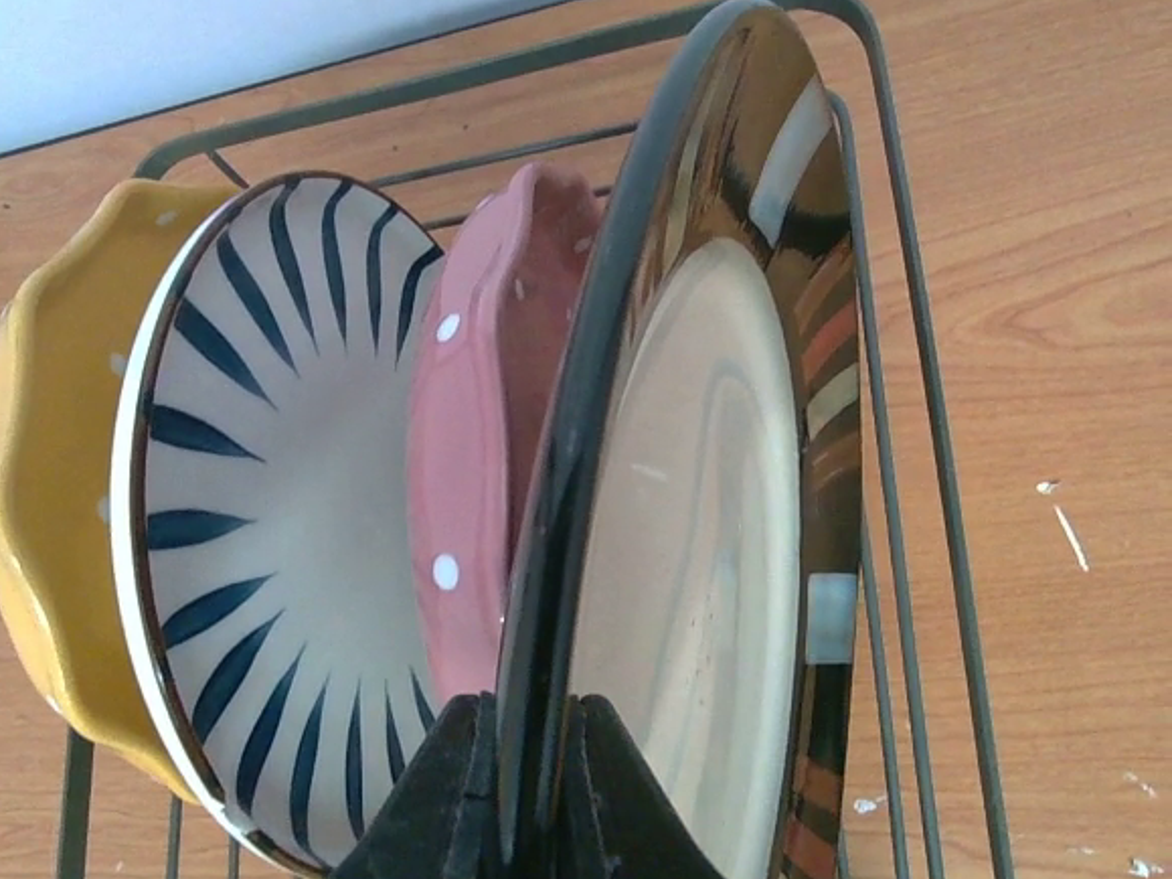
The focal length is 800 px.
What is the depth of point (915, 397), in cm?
30.0
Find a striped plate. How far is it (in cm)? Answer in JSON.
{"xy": [266, 588], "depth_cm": 18.2}
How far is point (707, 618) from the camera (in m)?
0.191
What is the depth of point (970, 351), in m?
0.298
